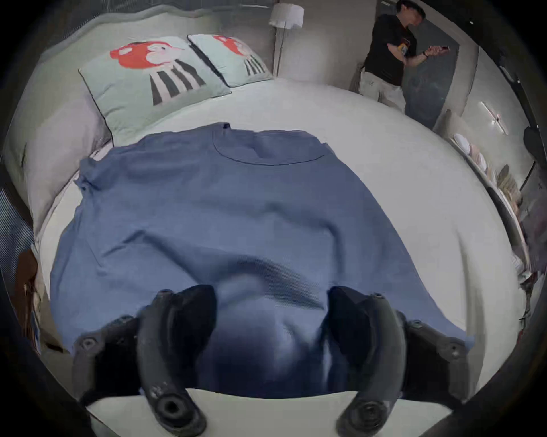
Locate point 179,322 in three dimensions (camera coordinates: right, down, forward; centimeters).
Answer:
(-5.3, 5.8, 6.8)

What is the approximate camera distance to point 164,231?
0.14 metres

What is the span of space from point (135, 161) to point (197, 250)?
181 mm

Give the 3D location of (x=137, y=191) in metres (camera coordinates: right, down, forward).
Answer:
(-0.170, -0.034, 0.155)

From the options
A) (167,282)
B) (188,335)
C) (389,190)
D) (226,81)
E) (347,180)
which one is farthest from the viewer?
(226,81)

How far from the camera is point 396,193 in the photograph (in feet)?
0.56

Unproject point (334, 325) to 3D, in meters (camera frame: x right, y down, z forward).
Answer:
(0.045, 0.079, 0.098)

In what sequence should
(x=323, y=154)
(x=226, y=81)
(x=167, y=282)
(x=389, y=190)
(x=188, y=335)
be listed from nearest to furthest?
(x=188, y=335) < (x=167, y=282) < (x=389, y=190) < (x=323, y=154) < (x=226, y=81)

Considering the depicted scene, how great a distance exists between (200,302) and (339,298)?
9.8 centimetres

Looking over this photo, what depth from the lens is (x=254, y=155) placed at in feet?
0.74

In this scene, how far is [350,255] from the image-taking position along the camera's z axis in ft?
0.46

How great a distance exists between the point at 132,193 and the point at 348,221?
0.25 meters

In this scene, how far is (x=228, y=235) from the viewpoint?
142 millimetres

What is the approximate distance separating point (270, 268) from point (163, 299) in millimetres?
79

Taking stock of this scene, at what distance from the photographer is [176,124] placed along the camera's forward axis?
0.27 m

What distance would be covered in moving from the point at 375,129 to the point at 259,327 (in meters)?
0.46

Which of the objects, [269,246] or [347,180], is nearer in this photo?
[269,246]

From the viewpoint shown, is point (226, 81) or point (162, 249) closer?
point (162, 249)

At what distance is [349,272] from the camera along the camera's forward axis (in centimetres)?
13.0

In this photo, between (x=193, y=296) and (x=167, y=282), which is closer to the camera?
(x=193, y=296)

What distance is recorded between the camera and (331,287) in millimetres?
120

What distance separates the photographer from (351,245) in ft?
0.48

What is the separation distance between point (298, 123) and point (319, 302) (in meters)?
0.29
